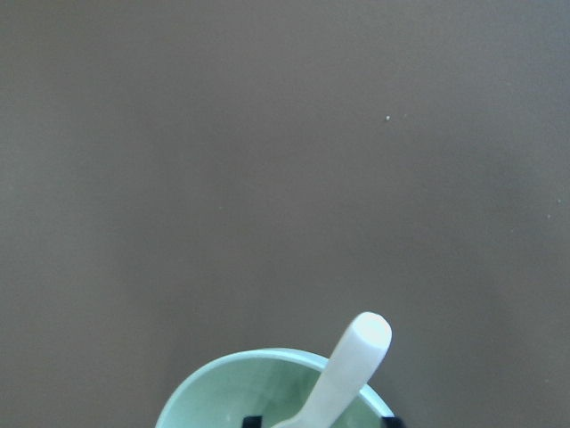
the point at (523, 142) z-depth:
20.4 cm.
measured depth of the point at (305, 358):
21.7 cm.
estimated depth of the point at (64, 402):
29.3 cm.
